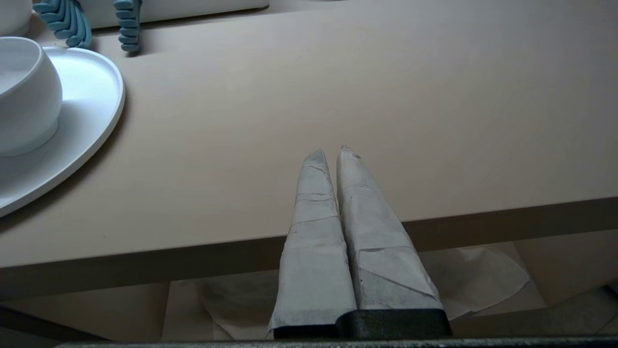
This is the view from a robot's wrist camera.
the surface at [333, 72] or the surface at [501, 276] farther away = surface at [501, 276]
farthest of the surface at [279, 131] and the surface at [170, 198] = surface at [279, 131]
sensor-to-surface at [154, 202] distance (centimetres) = 23.8
